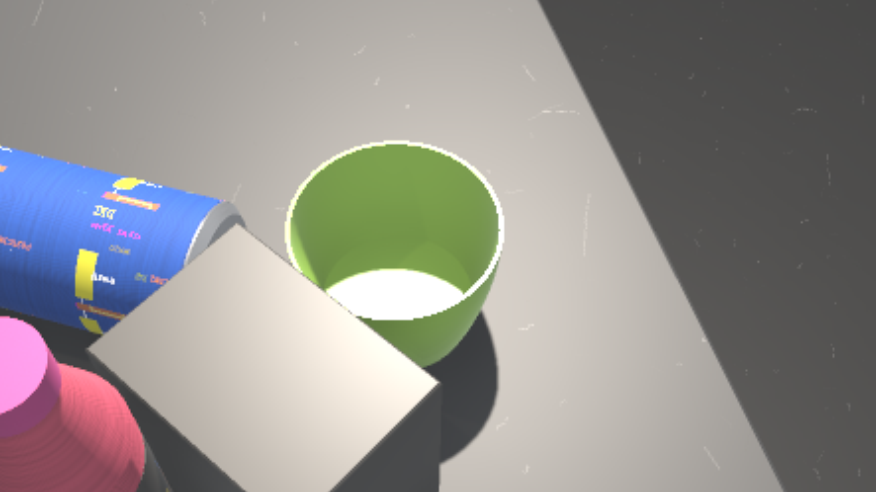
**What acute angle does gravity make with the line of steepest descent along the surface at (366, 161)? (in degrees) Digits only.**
4

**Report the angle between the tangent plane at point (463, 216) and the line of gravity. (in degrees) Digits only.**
10

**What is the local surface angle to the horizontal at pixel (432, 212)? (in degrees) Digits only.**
78

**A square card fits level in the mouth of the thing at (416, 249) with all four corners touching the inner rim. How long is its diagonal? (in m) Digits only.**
0.082

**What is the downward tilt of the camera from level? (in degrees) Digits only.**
56

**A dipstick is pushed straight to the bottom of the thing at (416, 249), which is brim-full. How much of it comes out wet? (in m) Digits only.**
0.053

